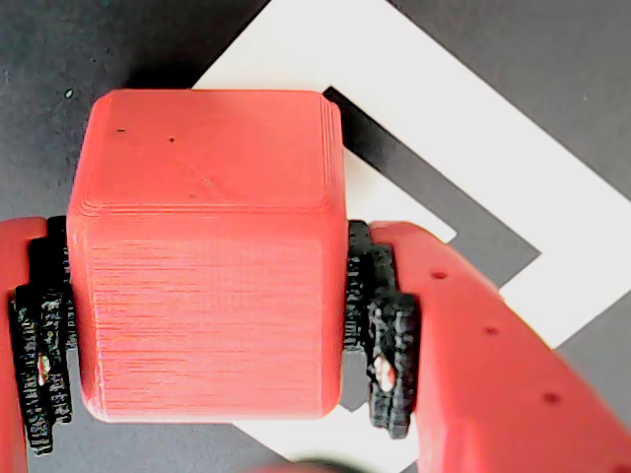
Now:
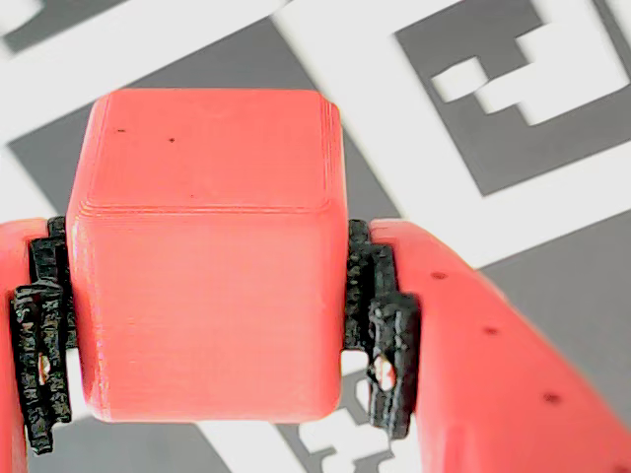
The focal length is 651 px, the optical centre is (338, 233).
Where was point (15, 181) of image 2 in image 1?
out of view
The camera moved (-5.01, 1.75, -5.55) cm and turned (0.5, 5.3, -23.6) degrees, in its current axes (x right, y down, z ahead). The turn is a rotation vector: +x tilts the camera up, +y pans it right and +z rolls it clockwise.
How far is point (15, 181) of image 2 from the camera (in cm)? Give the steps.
Match in image 1: out of view, so can't triangulate
Depth ≈ 17.4 cm
